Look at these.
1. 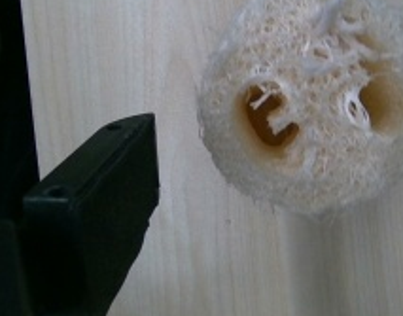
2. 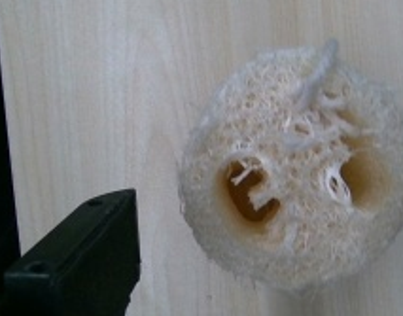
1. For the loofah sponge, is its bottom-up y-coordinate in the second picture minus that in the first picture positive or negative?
negative
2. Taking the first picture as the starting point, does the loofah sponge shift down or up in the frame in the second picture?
down
